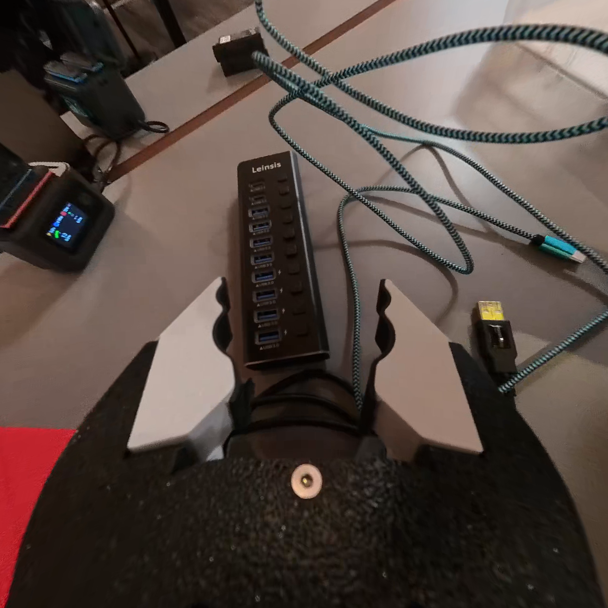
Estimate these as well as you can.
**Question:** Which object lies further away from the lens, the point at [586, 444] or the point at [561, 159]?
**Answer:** The point at [561, 159].

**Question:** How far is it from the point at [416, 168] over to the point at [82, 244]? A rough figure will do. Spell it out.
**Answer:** Twenty-nine centimetres.

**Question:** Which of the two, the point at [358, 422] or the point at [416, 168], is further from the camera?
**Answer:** The point at [416, 168].

